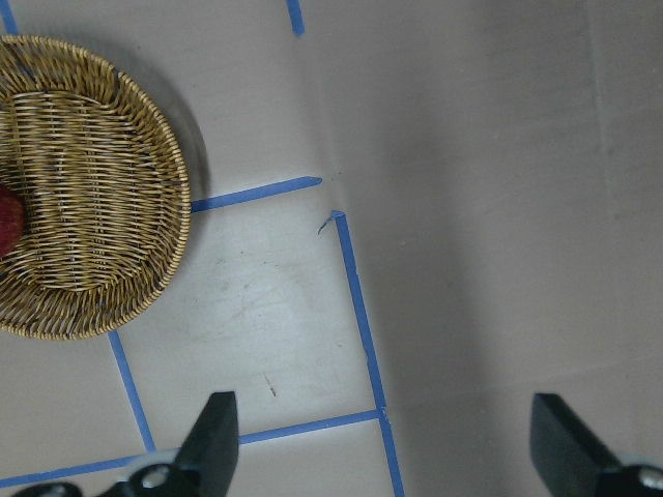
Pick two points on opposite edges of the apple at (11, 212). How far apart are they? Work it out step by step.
True size: about 4.8 cm
Opposite edges: (11, 192), (11, 250)
Apparent size = 250 - 192 = 58 px
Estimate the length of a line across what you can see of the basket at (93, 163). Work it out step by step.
True size: about 22.5 cm
Opposite edges: (95, 55), (95, 334)
Apparent size = 334 - 55 = 279 px
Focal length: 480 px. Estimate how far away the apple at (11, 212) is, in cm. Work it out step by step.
Depth = focal length * true size / apparent size = 480 * 4.8 / 58 = 39.7 cm
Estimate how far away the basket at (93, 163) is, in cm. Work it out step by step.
Depth = focal length * true size / apparent size = 480 * 22.5 / 279 = 38.7 cm
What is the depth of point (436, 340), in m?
0.449
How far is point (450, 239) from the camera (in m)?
0.430
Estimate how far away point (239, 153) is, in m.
0.414
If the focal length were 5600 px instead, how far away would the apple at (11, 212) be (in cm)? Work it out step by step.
Depth = focal length * true size / apparent size = 5600 * 4.8 / 58 = 463.4 cm
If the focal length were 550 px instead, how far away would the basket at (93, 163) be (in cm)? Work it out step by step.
Depth = focal length * true size / apparent size = 550 * 22.5 / 279 = 44.4 cm
